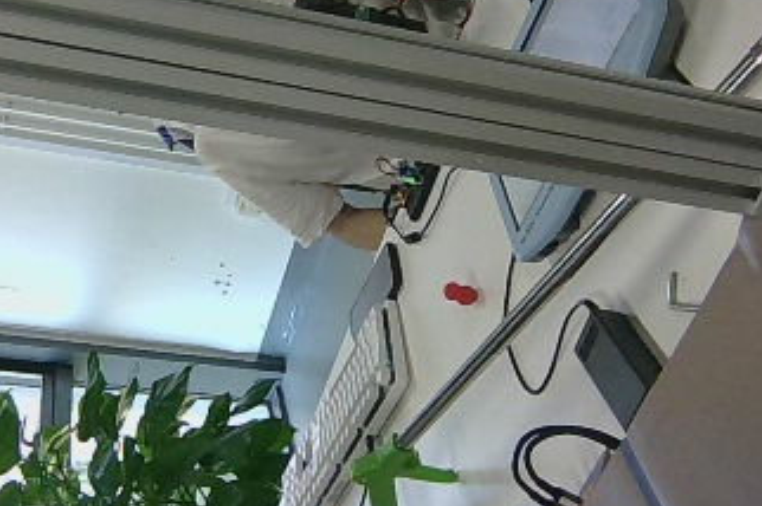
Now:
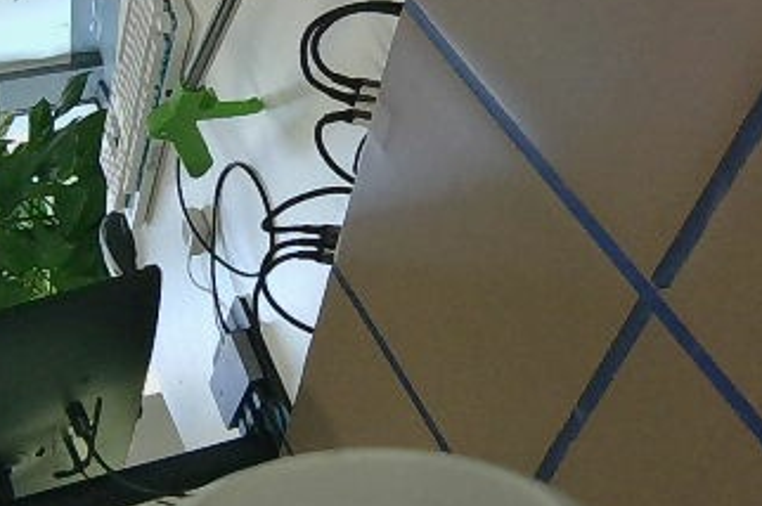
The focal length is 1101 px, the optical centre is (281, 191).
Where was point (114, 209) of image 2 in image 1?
out of view
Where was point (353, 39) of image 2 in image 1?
[563, 454]
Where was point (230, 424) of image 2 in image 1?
out of view
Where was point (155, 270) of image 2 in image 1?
out of view
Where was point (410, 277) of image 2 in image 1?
out of view
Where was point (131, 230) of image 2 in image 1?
out of view
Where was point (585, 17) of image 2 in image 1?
out of view
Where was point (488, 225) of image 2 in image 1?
out of view
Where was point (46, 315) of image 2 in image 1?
out of view
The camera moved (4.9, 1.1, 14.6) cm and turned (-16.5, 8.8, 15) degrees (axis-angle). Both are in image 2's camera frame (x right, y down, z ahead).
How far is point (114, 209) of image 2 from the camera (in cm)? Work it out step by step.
In image 1: out of view, so can't triangulate
Depth ~ 155.5 cm
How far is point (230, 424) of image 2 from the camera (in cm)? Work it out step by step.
In image 1: out of view, so can't triangulate
Depth ~ 127.2 cm
